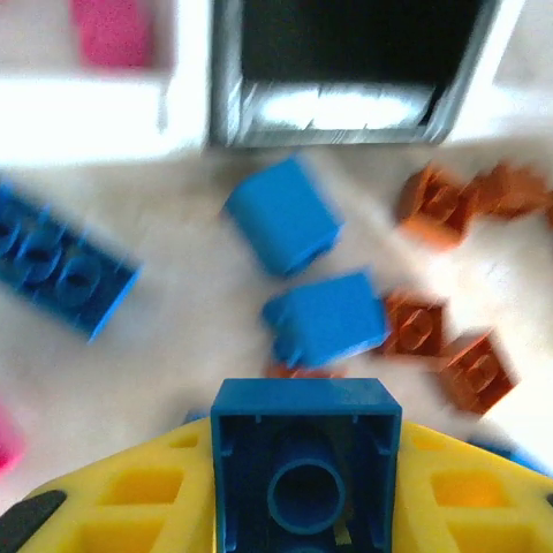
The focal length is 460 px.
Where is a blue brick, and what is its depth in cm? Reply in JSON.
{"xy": [6, 235], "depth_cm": 15.9}
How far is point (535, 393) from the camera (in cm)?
25.7
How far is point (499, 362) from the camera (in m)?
0.22
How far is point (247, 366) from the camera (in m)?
0.20
